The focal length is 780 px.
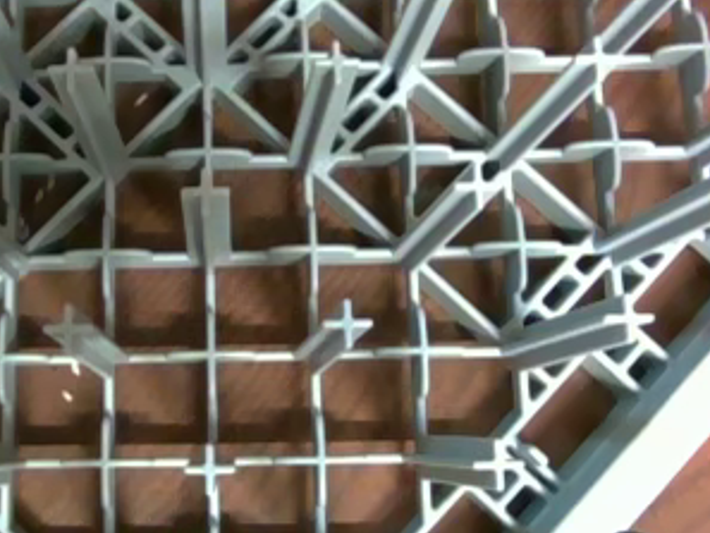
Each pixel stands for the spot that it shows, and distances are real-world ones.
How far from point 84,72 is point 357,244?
129 mm

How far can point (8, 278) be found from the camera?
269 mm

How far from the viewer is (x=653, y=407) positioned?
0.292 metres

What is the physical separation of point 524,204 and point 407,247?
58mm

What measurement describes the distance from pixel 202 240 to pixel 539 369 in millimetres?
132

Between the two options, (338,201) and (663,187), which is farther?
(663,187)

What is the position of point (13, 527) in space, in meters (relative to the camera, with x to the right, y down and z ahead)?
(-0.121, 0.093, 0.255)

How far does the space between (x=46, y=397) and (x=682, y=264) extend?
9.88 inches

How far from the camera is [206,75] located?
296 millimetres

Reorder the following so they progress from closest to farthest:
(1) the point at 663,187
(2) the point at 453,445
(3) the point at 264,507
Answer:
(2) the point at 453,445
(3) the point at 264,507
(1) the point at 663,187

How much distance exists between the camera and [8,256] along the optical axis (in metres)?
0.256

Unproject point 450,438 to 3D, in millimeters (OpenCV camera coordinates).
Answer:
(31, 57, 265)

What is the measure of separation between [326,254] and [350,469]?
81 mm

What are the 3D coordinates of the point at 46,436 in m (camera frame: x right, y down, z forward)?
(-0.116, 0.064, 0.274)

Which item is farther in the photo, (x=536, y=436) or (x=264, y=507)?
(x=536, y=436)

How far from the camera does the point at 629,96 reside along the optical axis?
33.5 cm

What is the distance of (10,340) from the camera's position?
26.2 cm

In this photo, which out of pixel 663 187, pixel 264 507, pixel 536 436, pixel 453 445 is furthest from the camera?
pixel 663 187

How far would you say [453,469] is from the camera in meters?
0.260

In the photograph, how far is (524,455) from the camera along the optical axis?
288 millimetres

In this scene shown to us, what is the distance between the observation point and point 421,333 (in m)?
0.291

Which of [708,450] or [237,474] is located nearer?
[237,474]
